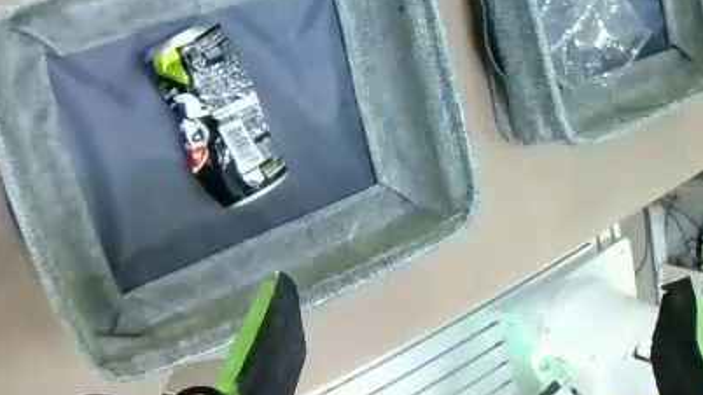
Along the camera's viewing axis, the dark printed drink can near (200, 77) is 36.2 cm out.
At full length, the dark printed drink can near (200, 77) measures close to 11.1 cm.
